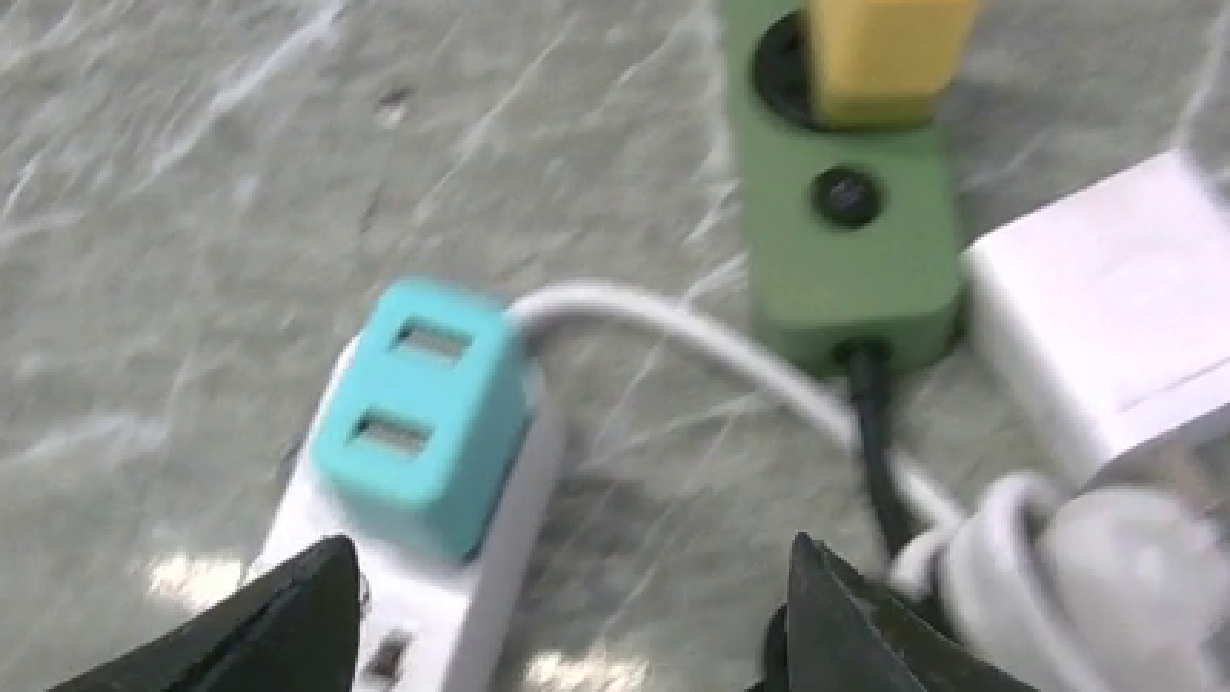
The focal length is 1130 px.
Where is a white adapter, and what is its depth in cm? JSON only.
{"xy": [1142, 310], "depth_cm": 23.0}
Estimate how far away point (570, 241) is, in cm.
29.1
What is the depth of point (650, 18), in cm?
31.3
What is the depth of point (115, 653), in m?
0.27
